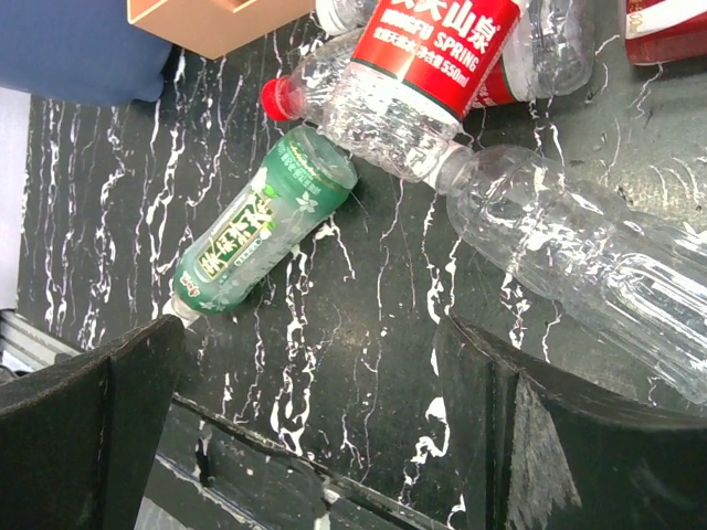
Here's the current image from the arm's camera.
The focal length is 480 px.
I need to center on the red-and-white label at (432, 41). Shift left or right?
right
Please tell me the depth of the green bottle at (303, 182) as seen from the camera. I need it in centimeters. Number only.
32.8
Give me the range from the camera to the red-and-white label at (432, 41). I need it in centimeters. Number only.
20.2
